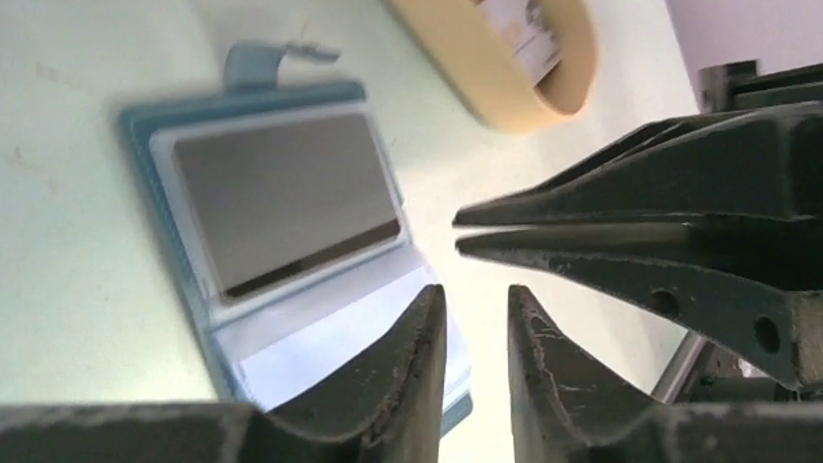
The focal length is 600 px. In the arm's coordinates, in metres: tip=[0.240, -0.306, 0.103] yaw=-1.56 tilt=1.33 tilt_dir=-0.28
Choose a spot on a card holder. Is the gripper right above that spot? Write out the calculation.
Card holder: pixel (321, 343)
Spot straight below the gripper: (282, 331)
Error right in the picture ≈ 0.016 m
Error up in the picture ≈ -0.002 m
Picture right, in the arm's axes = (cos(yaw), sin(yaw)) = (cos(-1.56), sin(-1.56)) = (0.011, -1.000)
Picture up, in the arm's axes = (-sin(yaw), cos(yaw)) = (1.000, 0.011)
Move = error right × picture right + error up × picture up = 0.016 × (0.011, -1.000) + (-0.002) × (1.000, 0.011) = (-0.002, -0.016) m
New position = tip + move = (0.240, -0.306) + (-0.002, -0.016) = (0.238, -0.322) m
Length of the move = √((-0.002)² + (-0.016)²) = 0.016 m
Lined up (within 0.02 m)? 0.016 < 0.02, so yes
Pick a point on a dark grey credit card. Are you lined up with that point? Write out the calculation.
Dark grey credit card: pixel (287, 200)
Spot straight below the gripper: (282, 331)
Error right in the picture ≈ -0.003 m
Error up in the picture ≈ 0.047 m
Picture right, in the arm's axes = (cos(yaw), sin(yaw)) = (cos(-1.56), sin(-1.56)) = (0.011, -1.000)
Picture up, in the arm's axes = (-sin(yaw), cos(yaw)) = (1.000, 0.011)
Move = error right × picture right + error up × picture up = -0.003 × (0.011, -1.000) + 0.047 × (1.000, 0.011) = (0.047, 0.004) m
New position = tip + move = (0.240, -0.306) + (0.047, 0.004) = (0.287, -0.302) m
Length of the move = √(0.047² + 0.004²) = 0.047 m
Lined up (within 0.02 m)? 0.047 ≥ 0.02, so no
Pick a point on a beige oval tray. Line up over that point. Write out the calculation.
Beige oval tray: pixel (446, 24)
Spot straight below the gripper: (282, 331)
Error right in the picture ≈ 0.055 m
Error up in the picture ≈ 0.144 m
Picture right, in the arm's axes = (cos(yaw), sin(yaw)) = (cos(-1.56), sin(-1.56)) = (0.011, -1.000)
Picture up, in the arm's axes = (-sin(yaw), cos(yaw)) = (1.000, 0.011)
Move = error right × picture right + error up × picture up = 0.055 × (0.011, -1.000) + 0.144 × (1.000, 0.011) = (0.145, -0.053) m
New position = tip + move = (0.240, -0.306) + (0.145, -0.053) = (0.385, -0.359) m
Length of the move = √(0.145² + (-0.053)²) = 0.154 m
Already lined up (within 0.02 m)? 0.154 ≥ 0.02, so no
